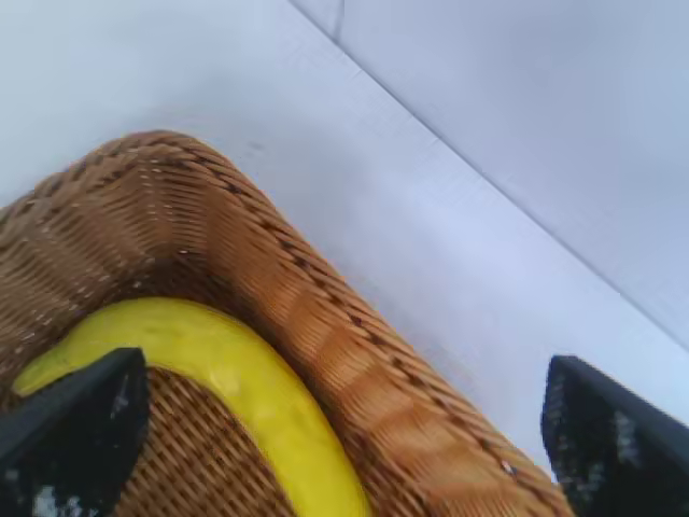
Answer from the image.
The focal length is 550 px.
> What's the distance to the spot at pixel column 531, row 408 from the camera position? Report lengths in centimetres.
~30.6 centimetres.
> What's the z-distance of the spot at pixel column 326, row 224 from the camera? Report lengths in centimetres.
~32.0 centimetres.
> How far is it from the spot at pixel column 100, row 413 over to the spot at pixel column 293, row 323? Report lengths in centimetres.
~15.6 centimetres.
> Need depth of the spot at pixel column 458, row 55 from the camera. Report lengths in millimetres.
~320 millimetres.
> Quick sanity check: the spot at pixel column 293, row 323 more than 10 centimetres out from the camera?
Yes.
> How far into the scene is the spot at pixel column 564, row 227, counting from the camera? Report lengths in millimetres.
~342 millimetres.
